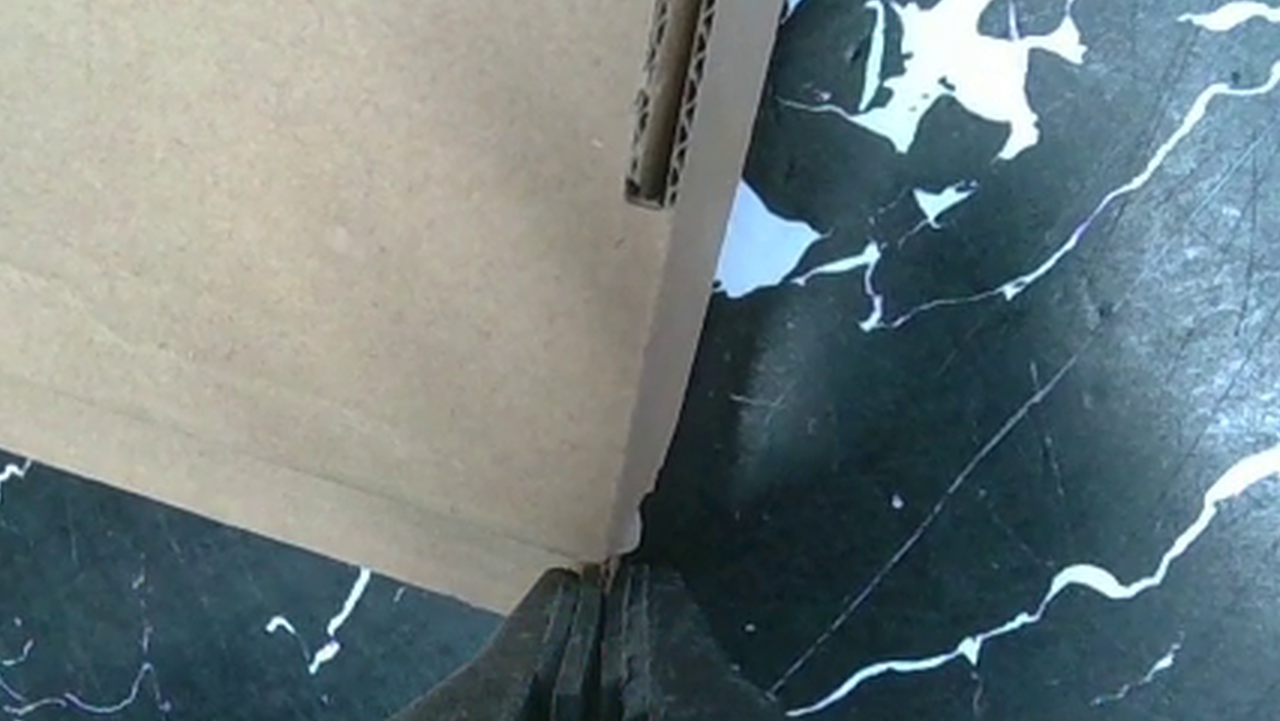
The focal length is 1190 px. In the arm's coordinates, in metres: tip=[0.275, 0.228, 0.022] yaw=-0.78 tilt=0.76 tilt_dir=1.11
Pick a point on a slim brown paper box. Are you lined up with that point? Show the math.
Slim brown paper box: at (175, 70)
Spot straight below the gripper: (607, 586)
Gap right in the picture ≈ -0.048 m
Gap up in the picture ≈ 0.062 m
Picture right, in the arm's axes = (cos(yaw), sin(yaw)) = (cos(-0.78), sin(-0.78)) = (0.711, -0.703)
Picture up, in the arm's axes = (-sin(yaw), cos(yaw)) = (0.703, 0.711)
Move = gap right · picture right + gap up · picture up = -0.048 · (0.711, -0.703) + 0.062 · (0.703, 0.711) = (0.009, 0.078) m
New position = tip + move = (0.275, 0.228) + (0.009, 0.078) = (0.284, 0.306) m
Length of the move = √(0.009² + 0.078²) = 0.079 m
Lined up (within 0.02 m)? 0.079 ≥ 0.02, so no
